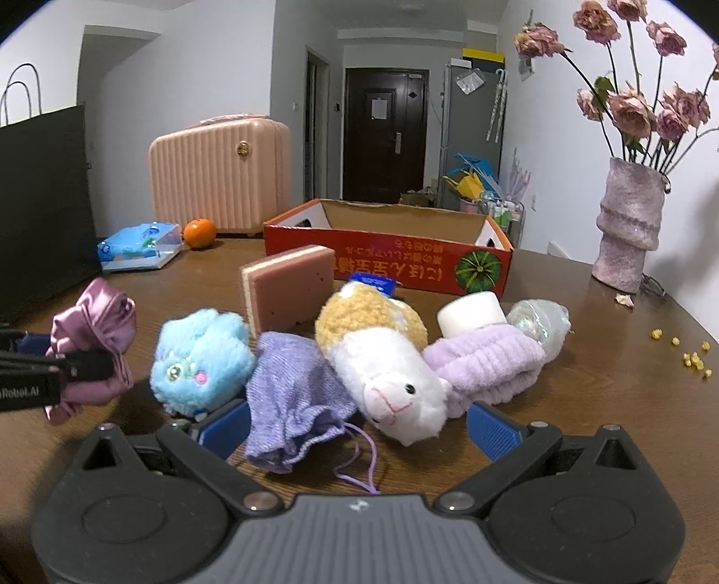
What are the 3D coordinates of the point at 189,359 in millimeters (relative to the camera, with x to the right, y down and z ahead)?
(-119, 25, 212)

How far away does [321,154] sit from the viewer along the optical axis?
3.654 m

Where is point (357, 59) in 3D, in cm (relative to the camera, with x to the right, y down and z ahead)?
(-4.3, -372.6, 360.6)

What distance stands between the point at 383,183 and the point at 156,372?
4848mm

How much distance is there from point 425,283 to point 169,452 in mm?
380

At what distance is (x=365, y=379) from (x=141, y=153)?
385.2 cm

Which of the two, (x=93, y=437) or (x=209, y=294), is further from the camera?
(x=209, y=294)

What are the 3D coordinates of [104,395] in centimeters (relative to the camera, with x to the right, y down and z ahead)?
(-16.7, 4.7, 16.8)

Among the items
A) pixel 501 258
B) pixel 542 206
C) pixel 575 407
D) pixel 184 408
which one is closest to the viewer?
pixel 184 408

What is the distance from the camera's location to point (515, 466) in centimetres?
6.7

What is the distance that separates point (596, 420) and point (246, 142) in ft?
2.126

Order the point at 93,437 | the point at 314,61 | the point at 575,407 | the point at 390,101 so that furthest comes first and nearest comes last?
the point at 390,101 → the point at 314,61 → the point at 575,407 → the point at 93,437

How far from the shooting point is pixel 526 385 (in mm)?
245

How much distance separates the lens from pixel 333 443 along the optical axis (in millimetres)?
211

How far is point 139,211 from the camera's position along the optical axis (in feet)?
9.815

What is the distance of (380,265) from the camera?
0.417 meters

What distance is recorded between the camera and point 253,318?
304 mm

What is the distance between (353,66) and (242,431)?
5114mm

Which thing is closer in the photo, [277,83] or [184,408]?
[184,408]

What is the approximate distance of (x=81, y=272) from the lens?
0.442 meters

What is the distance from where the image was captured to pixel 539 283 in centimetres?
47.6

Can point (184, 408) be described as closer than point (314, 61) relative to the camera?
Yes

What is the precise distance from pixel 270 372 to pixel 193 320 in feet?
0.260
